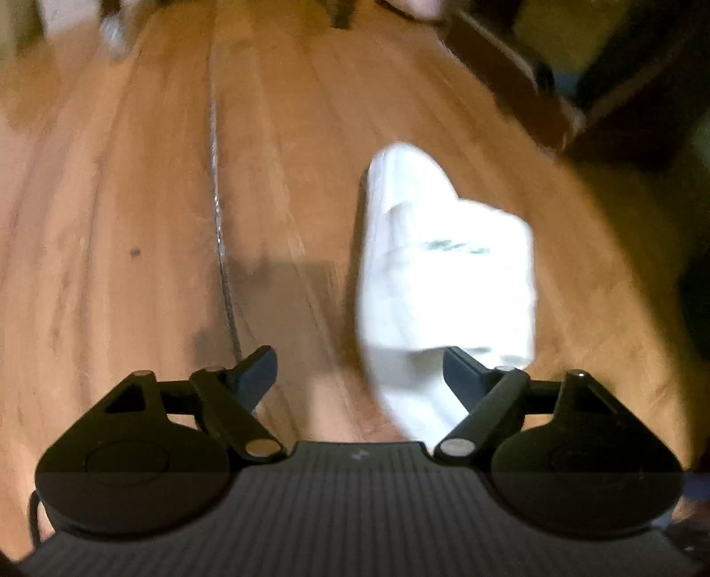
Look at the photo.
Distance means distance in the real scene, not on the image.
[request] What's the distance between the spot at pixel (x=106, y=320) and the spot at pixel (x=544, y=350)? Reply in plain English.
[reply] That's roughly 0.387 m.
[request] Can you measure the wooden floor @ (x=132, y=221) to the spot at pixel (x=275, y=153)? Reply in plain English.
[reply] I'd say 0.153 m.
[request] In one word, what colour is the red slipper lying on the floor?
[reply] White.
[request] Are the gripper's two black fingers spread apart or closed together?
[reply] The gripper's fingers are spread apart.
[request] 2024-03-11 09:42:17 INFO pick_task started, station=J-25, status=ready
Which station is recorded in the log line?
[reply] The log line records station J-25.
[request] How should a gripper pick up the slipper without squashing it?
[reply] Close gently around its strap or sides and lift it straight up.
